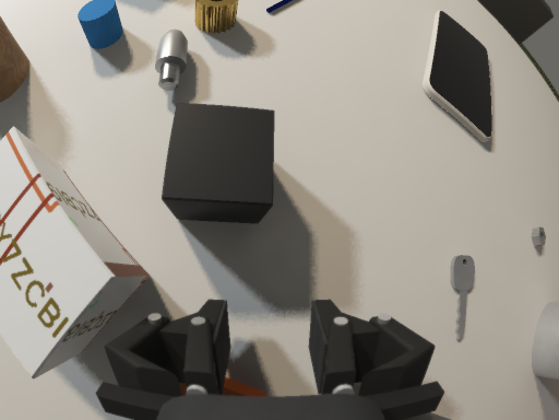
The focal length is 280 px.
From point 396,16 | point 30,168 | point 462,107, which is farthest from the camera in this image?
point 396,16

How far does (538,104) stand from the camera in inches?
9.58

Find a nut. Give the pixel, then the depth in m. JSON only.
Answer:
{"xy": [536, 236], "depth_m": 0.170}

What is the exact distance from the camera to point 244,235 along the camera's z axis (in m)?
0.126

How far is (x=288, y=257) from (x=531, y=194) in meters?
0.247

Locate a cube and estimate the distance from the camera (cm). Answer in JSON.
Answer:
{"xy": [219, 163], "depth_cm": 9.2}

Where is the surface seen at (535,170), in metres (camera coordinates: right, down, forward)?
(0.266, -0.041, 0.200)

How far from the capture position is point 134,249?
11.3cm

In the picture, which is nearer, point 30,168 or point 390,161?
point 30,168

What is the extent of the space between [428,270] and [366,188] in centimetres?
6.1

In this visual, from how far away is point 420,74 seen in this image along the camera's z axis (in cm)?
18.0

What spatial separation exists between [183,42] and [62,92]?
80 mm

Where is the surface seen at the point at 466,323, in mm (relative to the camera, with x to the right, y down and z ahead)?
(122, 74, 142)

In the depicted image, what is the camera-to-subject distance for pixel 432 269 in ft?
0.472

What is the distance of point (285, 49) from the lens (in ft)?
0.510

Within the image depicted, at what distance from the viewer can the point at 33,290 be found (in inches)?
2.42

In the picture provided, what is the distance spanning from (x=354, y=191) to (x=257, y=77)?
84mm

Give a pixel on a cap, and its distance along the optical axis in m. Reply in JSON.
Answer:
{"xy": [100, 23], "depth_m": 0.112}

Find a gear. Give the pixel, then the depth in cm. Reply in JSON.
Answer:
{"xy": [215, 14], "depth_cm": 13.3}

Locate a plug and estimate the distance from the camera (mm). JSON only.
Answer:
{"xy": [171, 59], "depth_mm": 122}

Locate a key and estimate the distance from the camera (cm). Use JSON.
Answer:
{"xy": [462, 283], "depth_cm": 14.3}

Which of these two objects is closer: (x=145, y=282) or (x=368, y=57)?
(x=145, y=282)

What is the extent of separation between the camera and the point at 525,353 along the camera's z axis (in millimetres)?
151
